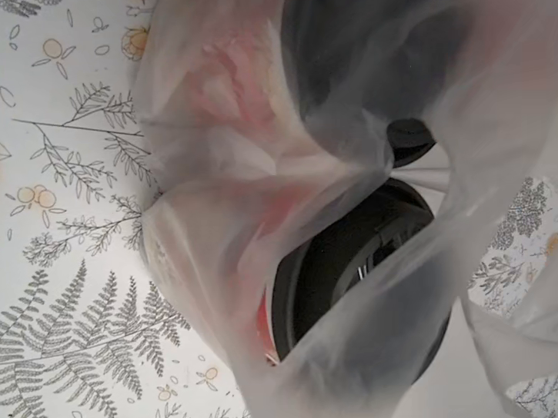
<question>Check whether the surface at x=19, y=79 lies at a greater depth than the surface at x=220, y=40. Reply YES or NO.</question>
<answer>YES</answer>
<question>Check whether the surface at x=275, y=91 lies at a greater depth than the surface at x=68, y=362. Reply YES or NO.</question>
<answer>NO</answer>
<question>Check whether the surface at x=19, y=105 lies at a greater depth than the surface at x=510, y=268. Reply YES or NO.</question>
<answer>NO</answer>
